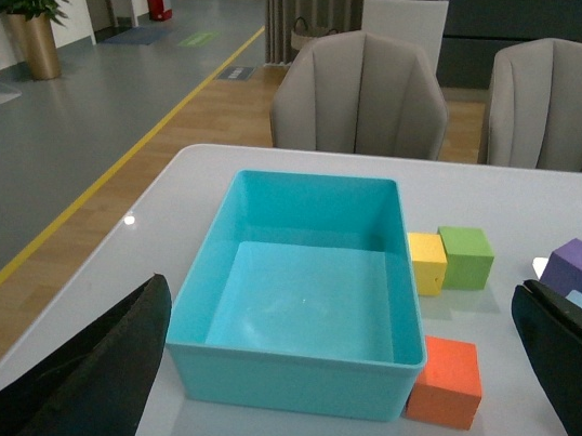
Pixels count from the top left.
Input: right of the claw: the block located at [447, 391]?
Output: yes
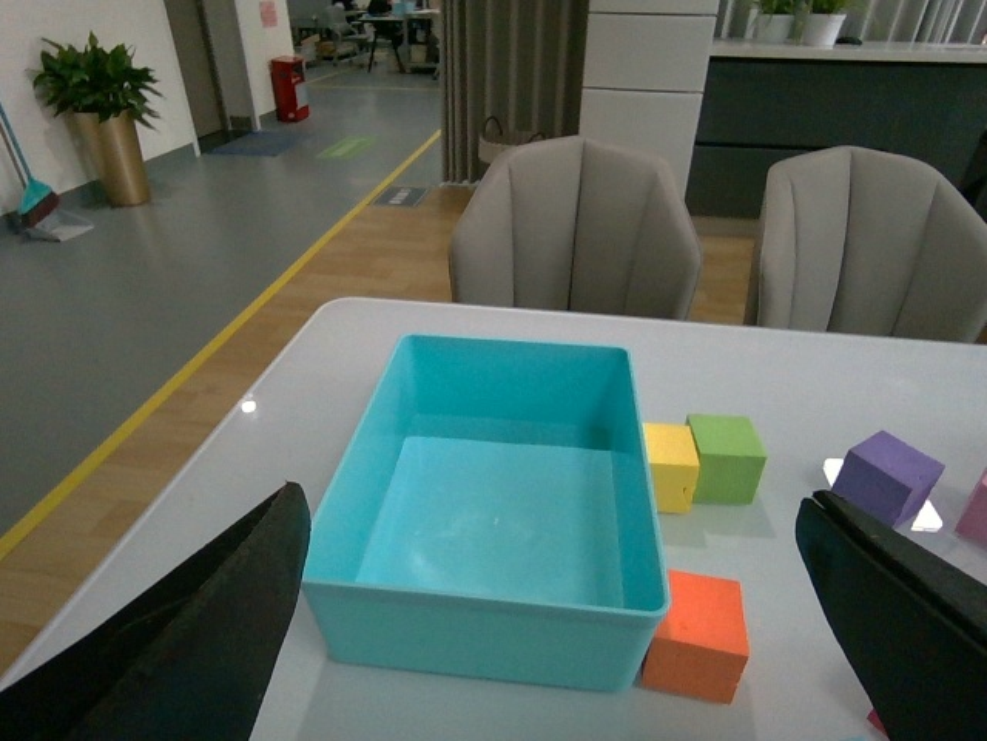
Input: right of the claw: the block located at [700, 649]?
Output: yes
